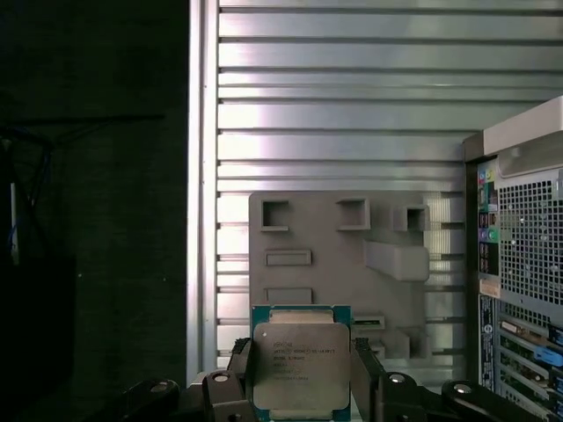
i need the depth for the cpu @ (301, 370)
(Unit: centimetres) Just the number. 15.3
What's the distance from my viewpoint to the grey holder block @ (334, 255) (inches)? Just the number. 17.0
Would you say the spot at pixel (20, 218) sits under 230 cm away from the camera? yes
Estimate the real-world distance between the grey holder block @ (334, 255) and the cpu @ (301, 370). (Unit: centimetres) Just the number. 28.5
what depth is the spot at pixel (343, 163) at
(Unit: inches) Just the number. 17.4
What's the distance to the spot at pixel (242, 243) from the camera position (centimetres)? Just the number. 43.7
